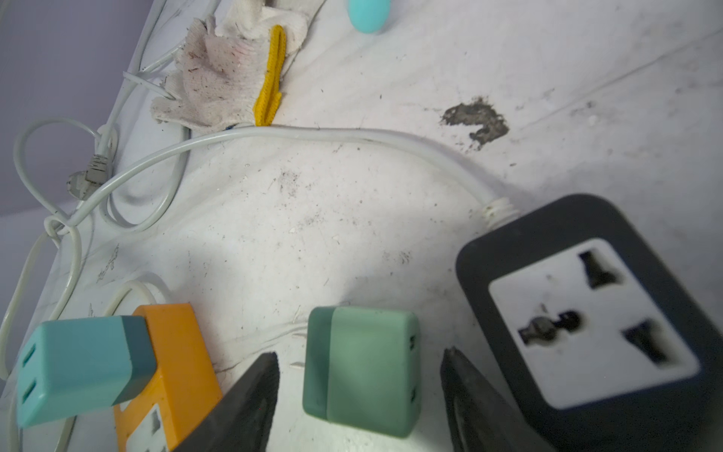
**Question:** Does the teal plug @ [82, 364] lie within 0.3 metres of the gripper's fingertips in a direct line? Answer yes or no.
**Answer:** yes

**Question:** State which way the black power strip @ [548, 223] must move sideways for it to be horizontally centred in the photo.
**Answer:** left

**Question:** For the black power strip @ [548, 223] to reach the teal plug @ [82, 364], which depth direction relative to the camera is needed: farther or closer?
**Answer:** farther

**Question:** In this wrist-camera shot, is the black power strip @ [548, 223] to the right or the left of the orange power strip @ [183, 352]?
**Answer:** right

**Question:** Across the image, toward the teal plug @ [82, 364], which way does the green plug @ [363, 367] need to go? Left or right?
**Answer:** left

